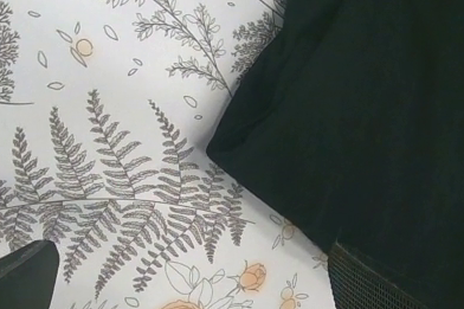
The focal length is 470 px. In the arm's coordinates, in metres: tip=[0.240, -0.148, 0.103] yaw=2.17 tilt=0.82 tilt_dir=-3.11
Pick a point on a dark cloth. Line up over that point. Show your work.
Dark cloth: pixel (411, 96)
Where the gripper would land: (98, 202)
Error right in the picture ≈ 0.201 m
Error up in the picture ≈ 0.052 m
Picture right, in the arm's axes = (cos(yaw), sin(yaw)) = (cos(2.17), sin(2.17)) = (-0.564, 0.826)
Picture up, in the arm's axes = (-sin(yaw), cos(yaw)) = (-0.826, -0.564)
Move = error right × picture right + error up × picture up = 0.201 × (-0.564, 0.826) + 0.052 × (-0.826, -0.564) = (-0.156, 0.137) m
Goal = tip + move = (0.240, -0.148) + (-0.156, 0.137) = (0.084, -0.011) m
Distance to move = √((-0.156)² + 0.137²) = 0.208 m
Lined up before the move (within 0.02 m)? 0.208 ≥ 0.02, so no
